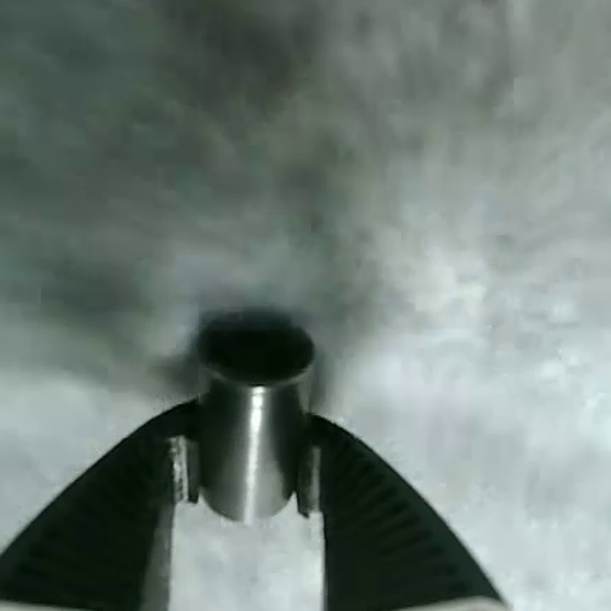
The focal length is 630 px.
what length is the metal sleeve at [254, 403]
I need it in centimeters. Looks like 4.0 centimetres.
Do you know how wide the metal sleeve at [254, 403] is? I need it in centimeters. Probably around 2.0 centimetres.
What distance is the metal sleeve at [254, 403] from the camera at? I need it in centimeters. Somewhere near 10.7 centimetres.
